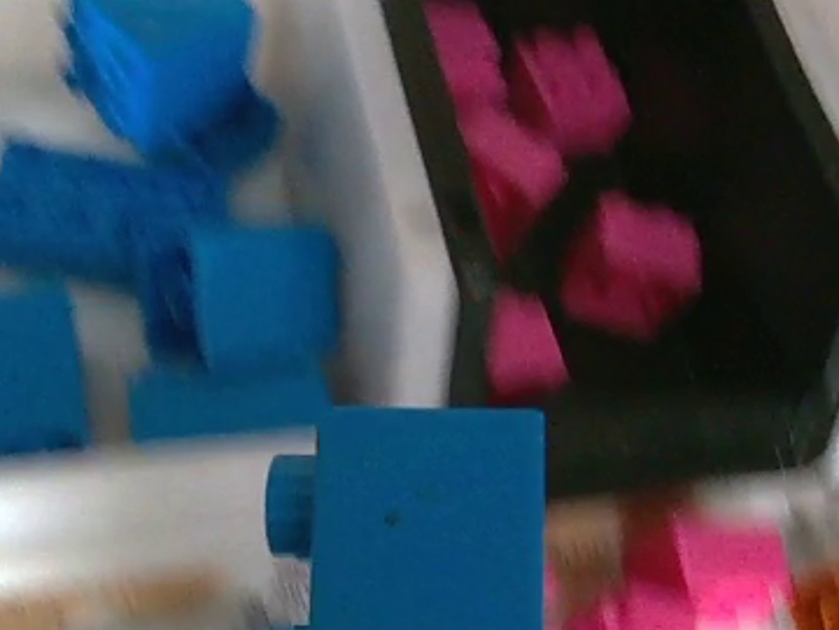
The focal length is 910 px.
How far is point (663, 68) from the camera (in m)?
0.29
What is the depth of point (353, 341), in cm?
22.6
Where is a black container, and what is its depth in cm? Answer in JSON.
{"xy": [739, 388], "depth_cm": 24.8}
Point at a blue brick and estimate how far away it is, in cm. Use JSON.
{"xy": [171, 400], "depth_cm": 21.3}
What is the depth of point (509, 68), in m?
0.31
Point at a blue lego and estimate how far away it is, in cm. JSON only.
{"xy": [10, 362], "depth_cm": 20.8}
